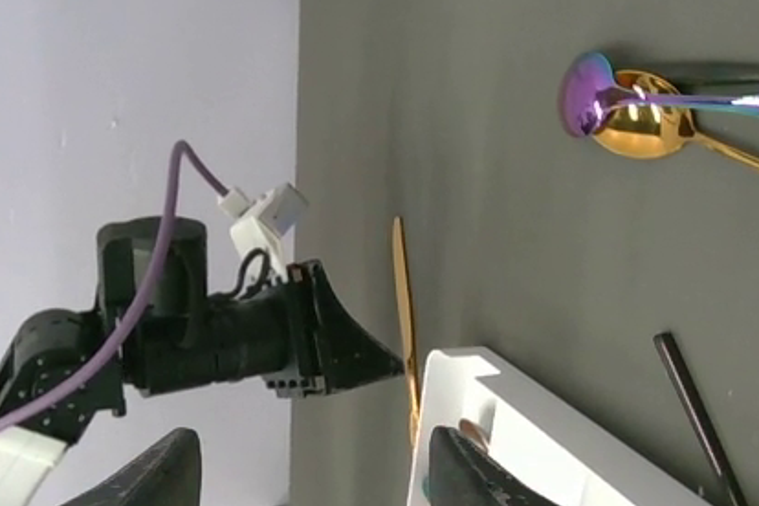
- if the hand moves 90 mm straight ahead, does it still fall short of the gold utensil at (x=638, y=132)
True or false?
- True
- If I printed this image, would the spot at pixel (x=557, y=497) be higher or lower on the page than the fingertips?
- Lower
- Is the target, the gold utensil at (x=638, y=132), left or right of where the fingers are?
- Right
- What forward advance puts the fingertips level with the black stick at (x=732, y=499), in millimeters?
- 66 mm
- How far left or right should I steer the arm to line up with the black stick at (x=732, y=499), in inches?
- Right 7.1 in
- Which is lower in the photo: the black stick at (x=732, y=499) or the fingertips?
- The black stick at (x=732, y=499)
